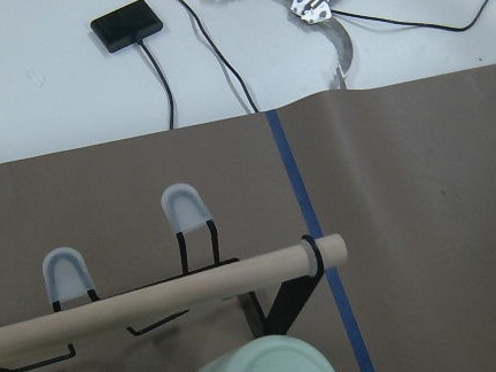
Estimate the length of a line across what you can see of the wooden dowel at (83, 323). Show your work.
Real span ≈ 1.3 cm
Endpoints: (79, 308), (87, 336)
Apparent span = sqrt((87 - 79)^2 + (336 - 308)^2) = 29 px
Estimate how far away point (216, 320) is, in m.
0.401
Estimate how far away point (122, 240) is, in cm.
42.4
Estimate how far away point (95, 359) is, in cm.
38.8
